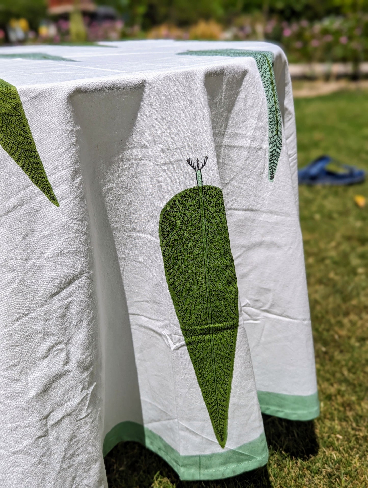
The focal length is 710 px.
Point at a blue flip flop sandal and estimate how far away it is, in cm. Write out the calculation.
Location: (330, 173)
Opposite edges: (298, 172), (365, 174)
Apparent size = √((365 − 298)² + (174 − 172)²) = 67 px
Physical size ≈ 24.0 cm
Depth = focal length × physical size / apparent size = 710 × 24.0 / 67 = 254.3 cm
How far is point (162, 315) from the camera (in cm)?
96.6
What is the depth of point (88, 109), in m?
0.878
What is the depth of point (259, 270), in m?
1.032
